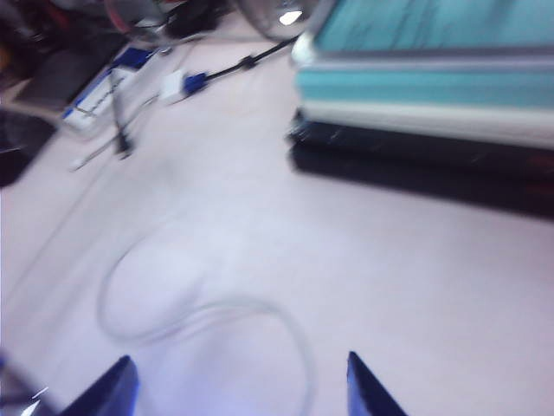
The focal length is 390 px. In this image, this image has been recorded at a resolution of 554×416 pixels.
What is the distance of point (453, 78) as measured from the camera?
0.297 m

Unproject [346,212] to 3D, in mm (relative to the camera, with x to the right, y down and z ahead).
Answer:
(63, 6, 382)

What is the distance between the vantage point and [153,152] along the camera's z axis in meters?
0.566

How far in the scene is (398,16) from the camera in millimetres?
355

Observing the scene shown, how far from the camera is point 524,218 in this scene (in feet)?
1.030

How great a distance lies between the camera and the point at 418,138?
13.35 inches

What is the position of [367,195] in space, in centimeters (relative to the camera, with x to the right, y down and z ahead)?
(8.3, -1.1, 38.4)

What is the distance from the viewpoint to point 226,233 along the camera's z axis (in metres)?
0.429

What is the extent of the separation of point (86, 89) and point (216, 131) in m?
0.340

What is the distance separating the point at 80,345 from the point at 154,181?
215 millimetres

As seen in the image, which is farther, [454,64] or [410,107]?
[410,107]

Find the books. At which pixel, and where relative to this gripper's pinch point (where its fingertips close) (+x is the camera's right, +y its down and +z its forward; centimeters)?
[424,113], offset (12.6, -11.3, 22.9)

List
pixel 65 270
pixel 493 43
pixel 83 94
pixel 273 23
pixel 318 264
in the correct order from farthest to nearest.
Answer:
pixel 83 94
pixel 273 23
pixel 65 270
pixel 318 264
pixel 493 43

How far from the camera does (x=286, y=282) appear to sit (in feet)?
1.202

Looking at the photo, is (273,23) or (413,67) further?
(273,23)

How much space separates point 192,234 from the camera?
449 mm

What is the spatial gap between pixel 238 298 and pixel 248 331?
3.5 centimetres

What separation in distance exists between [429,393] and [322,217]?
0.178 m
